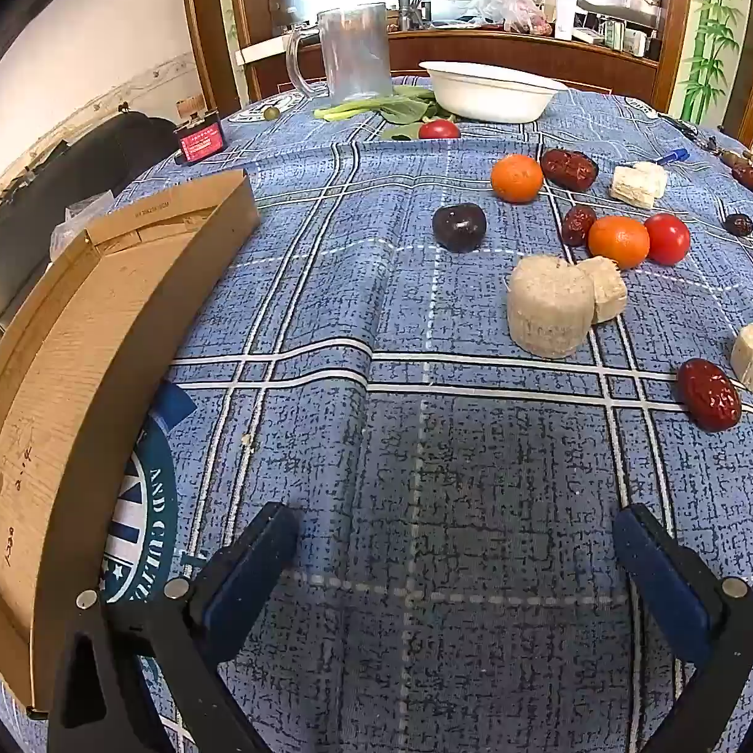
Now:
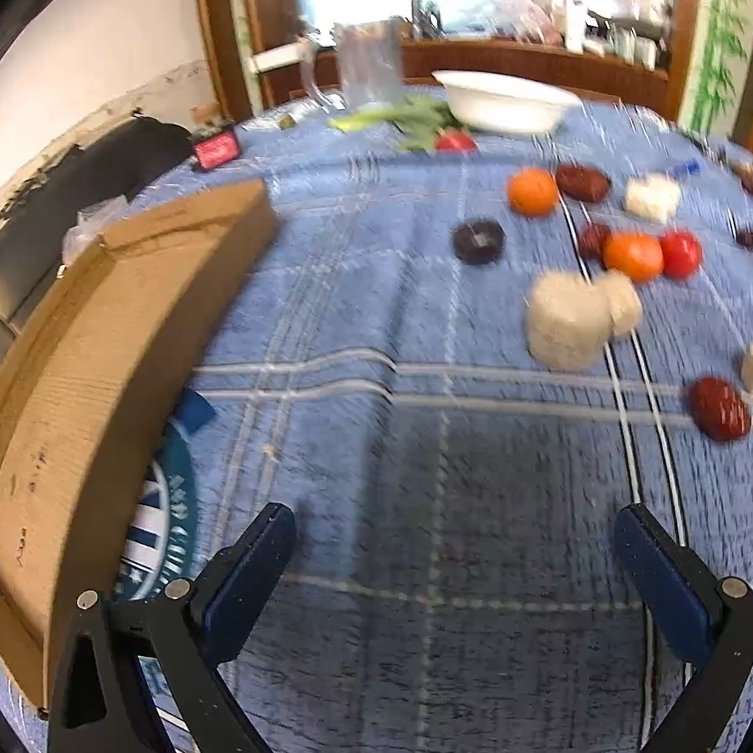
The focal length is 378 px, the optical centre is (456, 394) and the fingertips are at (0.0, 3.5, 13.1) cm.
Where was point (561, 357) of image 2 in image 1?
[543, 342]
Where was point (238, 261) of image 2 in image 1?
[219, 253]
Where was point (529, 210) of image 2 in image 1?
[513, 196]
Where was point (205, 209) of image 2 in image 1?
[188, 201]
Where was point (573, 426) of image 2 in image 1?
[556, 414]
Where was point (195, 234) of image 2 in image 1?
[178, 226]
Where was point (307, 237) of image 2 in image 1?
[289, 227]
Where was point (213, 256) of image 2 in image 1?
[194, 247]
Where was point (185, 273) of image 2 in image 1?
[167, 265]
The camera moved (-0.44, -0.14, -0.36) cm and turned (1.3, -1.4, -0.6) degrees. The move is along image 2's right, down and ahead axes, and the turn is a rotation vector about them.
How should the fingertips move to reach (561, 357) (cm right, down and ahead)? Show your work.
Same point in image 1: (543, 342)
Lens distortion: small
Without the rotation = (543, 342) rotated by (-1.3, 1.4, 0.6) degrees = (553, 351)
Parallax in x = 553 - 561 = -8 px, too small to triangulate
Depth by eye: about 14.2 cm
Right of the camera: about 4.1 cm
Down from the camera: about -1.4 cm
Offset = (right, down, depth) - fingertips = (4.1, -1.4, 14.2) - (0.0, 3.5, 13.1) = (4.1, -4.9, 1.1) cm
Between the fingers? no
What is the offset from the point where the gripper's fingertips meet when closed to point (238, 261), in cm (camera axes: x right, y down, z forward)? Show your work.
Same point in image 1: (219, 253)
Lens distortion: too large to triangulate
Depth by eye: about 17.6 cm
Right of the camera: about -12.2 cm
Down from the camera: about -7.4 cm
Offset = (right, down, depth) - fingertips = (-12.2, -7.4, 17.6) - (0.0, 3.5, 13.1) = (-12.2, -10.9, 4.5) cm
Between the fingers? no
